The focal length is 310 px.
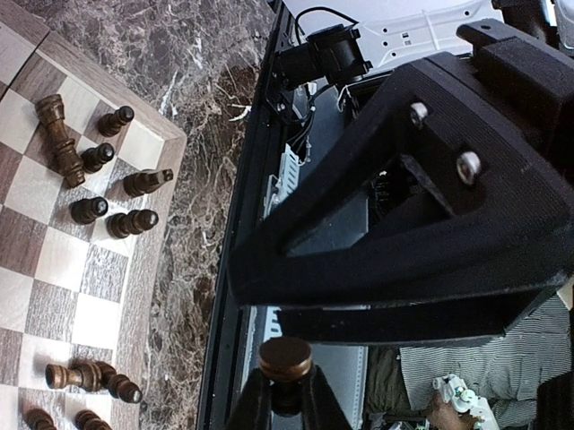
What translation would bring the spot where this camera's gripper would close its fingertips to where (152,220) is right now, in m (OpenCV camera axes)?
(-0.072, -0.052, 0.067)

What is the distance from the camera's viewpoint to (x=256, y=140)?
38.2 cm

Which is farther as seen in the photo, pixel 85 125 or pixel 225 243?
pixel 225 243

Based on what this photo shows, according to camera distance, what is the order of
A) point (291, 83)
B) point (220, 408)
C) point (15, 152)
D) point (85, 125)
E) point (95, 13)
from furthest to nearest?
point (291, 83) > point (220, 408) > point (95, 13) > point (85, 125) > point (15, 152)

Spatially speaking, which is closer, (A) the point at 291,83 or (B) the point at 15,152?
(B) the point at 15,152

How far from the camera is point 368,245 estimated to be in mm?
64

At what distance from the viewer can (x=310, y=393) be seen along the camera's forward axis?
0.234ft

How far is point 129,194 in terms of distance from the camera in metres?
0.191

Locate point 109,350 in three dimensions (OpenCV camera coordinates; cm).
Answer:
(-10.5, 8.4, 15.9)

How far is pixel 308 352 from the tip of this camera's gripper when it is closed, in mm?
18

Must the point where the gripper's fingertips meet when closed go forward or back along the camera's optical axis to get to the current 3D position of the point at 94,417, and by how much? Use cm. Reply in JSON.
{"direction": "forward", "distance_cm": 3.7}

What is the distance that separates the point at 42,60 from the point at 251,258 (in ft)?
0.605

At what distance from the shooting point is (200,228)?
281 mm

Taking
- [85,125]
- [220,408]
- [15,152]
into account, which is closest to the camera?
[15,152]

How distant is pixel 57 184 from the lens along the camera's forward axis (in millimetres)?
146

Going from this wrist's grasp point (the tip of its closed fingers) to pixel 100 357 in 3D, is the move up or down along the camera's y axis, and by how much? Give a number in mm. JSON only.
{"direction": "down", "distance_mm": 32}

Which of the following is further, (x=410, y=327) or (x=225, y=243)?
(x=225, y=243)

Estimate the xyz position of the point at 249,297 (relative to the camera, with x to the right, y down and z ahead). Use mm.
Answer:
(-7, 20, 73)

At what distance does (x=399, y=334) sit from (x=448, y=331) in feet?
0.058

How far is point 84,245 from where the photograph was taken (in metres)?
0.158

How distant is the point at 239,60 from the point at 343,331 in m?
0.374

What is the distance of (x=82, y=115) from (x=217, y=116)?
175mm

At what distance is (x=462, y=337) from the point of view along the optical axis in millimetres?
87

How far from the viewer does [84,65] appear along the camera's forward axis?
0.530 ft

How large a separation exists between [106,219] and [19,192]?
60 millimetres

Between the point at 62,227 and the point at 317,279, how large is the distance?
155mm

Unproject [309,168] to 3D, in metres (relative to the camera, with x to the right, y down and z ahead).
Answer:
(0.051, -0.078, 0.504)
